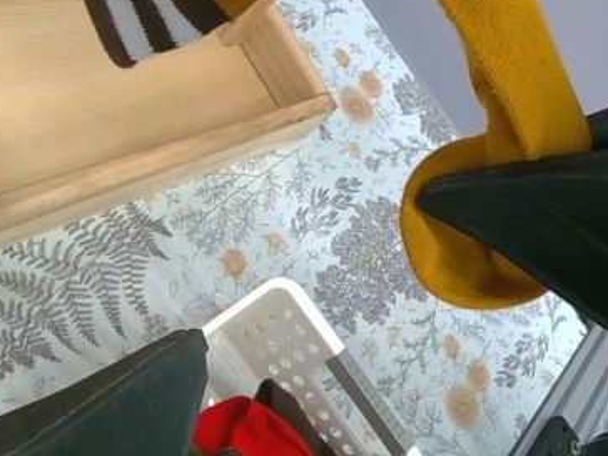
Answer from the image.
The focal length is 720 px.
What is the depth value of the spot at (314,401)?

Roughly 493 millimetres

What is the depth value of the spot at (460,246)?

Roughly 230 millimetres

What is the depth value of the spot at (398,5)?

Roughly 820 millimetres

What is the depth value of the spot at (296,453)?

Roughly 446 millimetres

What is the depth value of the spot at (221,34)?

Roughly 628 millimetres

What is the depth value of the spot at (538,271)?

Roughly 221 millimetres

